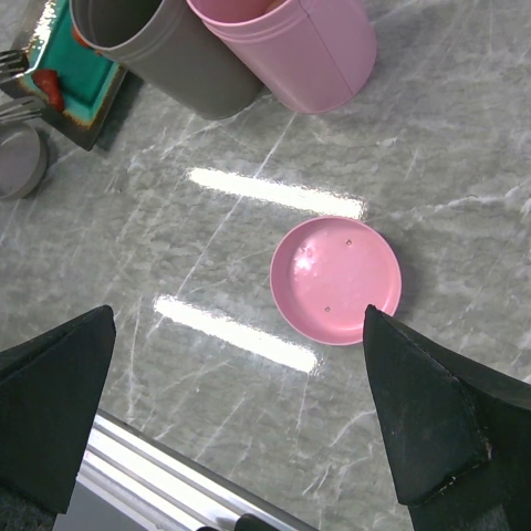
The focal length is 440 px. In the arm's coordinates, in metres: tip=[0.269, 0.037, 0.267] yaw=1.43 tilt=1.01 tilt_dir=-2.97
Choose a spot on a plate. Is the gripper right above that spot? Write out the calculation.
Plate: pixel (335, 268)
Spot straight below the gripper: (378, 301)
Gap right in the picture ≈ -0.034 m
Gap up in the picture ≈ 0.029 m
Picture right, in the arm's axes = (cos(yaw), sin(yaw)) = (cos(1.43), sin(1.43)) = (0.140, 0.990)
Picture up, in the arm's axes = (-sin(yaw), cos(yaw)) = (-0.990, 0.140)
Move = gap right · picture right + gap up · picture up = -0.034 · (0.140, 0.990) + 0.029 · (-0.990, 0.140) = (-0.033, -0.030) m
Target = tip + move = (0.269, 0.037) + (-0.033, -0.030) = (0.236, 0.007) m
Length of the move = √((-0.033)² + (-0.030)²) = 0.045 m
Lined up (within 0.02 m)? 0.045 ≥ 0.02, so no
